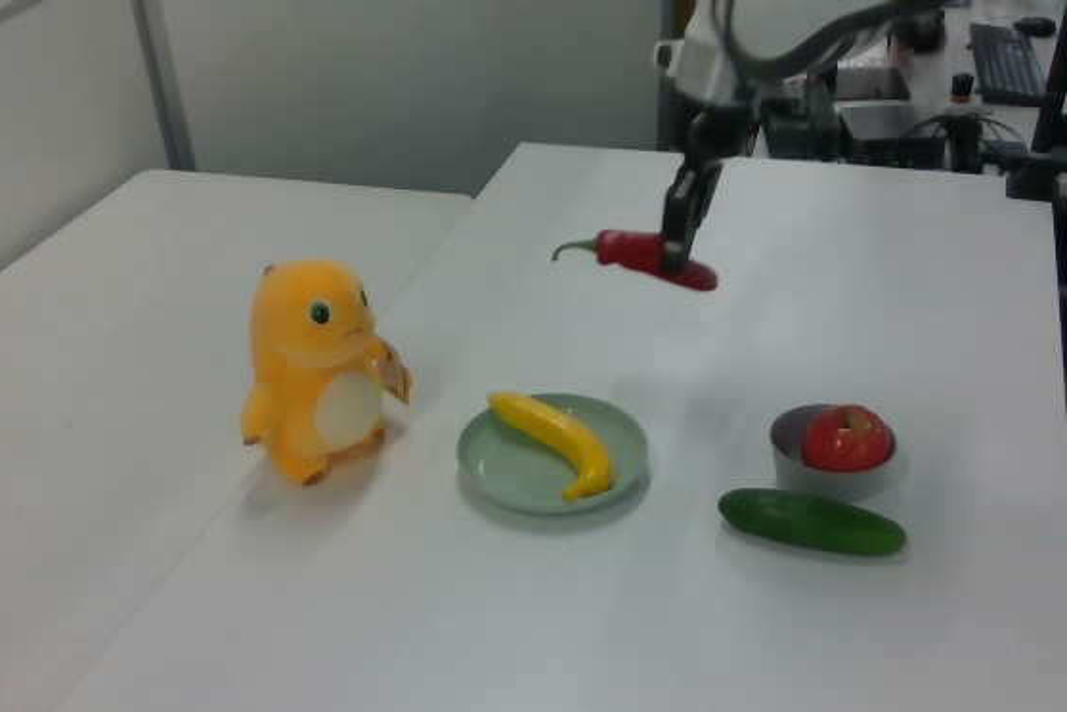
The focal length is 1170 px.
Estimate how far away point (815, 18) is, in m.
0.930
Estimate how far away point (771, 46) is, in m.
0.953
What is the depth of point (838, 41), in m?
0.936
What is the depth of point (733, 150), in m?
1.136
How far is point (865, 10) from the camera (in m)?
0.912
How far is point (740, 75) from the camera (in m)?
1.084
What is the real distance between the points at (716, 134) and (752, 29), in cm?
17.1
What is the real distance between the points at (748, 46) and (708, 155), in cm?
17.4
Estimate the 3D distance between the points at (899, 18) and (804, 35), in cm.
7.3
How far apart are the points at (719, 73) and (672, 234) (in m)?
0.163
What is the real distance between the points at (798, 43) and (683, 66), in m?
0.180
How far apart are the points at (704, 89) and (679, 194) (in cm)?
9.9
